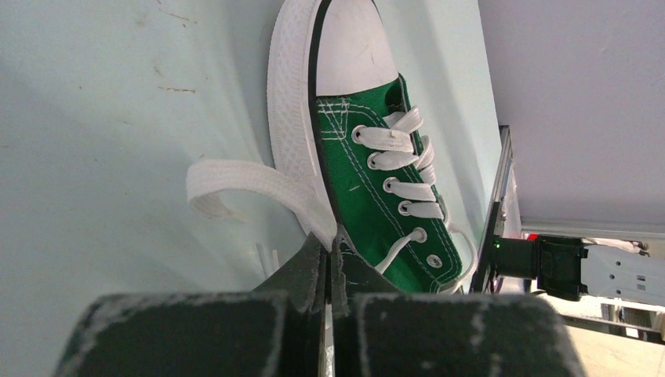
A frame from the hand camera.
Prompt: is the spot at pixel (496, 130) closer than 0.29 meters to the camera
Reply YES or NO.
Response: NO.

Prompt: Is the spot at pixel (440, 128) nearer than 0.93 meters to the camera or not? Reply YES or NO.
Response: YES.

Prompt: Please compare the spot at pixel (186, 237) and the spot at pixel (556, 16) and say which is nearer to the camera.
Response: spot at pixel (186, 237)

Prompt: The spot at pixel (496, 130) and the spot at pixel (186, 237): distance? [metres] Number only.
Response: 0.636

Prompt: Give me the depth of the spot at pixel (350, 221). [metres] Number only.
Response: 0.177

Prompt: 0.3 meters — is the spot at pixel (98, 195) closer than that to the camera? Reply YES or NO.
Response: YES.

